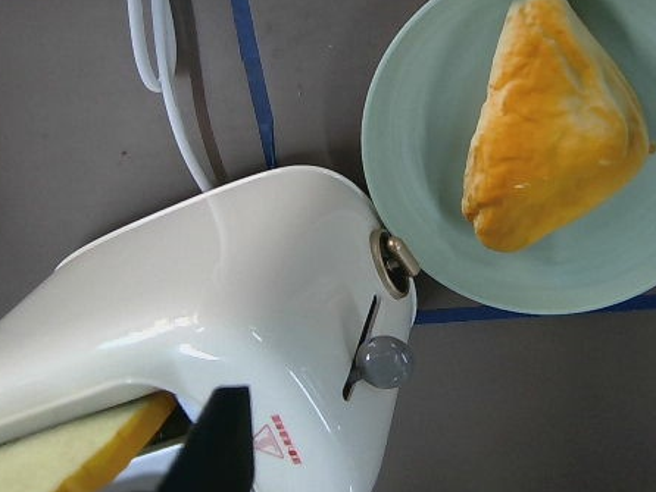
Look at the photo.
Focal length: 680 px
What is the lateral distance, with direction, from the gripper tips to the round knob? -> Left 0.8 inches
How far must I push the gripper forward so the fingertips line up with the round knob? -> 4.6 inches
